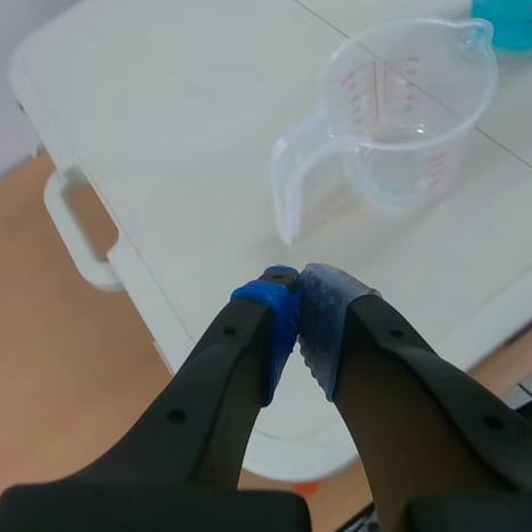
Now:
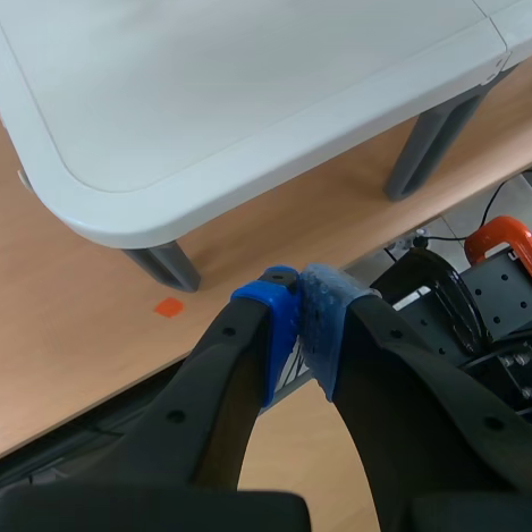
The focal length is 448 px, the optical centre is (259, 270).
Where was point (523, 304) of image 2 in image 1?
out of view
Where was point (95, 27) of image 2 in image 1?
[243, 281]
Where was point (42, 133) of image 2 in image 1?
hidden
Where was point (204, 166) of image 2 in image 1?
hidden
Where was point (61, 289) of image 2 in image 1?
hidden
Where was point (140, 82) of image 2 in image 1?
hidden
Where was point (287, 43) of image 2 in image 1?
[415, 269]
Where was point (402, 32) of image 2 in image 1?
[519, 242]
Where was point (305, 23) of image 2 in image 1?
[426, 247]
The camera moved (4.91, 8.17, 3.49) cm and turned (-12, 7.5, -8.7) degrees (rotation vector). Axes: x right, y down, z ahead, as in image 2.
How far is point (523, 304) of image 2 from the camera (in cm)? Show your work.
Match in image 1: out of view, so can't triangulate
Estimated depth ≈ 41.2 cm
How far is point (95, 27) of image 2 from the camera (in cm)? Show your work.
Match in image 1: (243, 281)
Lens distortion: small
Without the rotation = (243, 281) rotated by (12, -7.5, 8.7) degrees = (189, 179)
Disparity in y = 179 − 27 = 152 px
Pixels from centre = 179 − 270 = -91 px
Depth = (focal length × move down − pixels from centre × move ahead) ÷ disparity = (448 × 8.17 − (-91) × 3.49) ÷ 152 = (3660.16 − (-317.59)) ÷ 152 = 3977.75 ÷ 152 = 26.2 cm
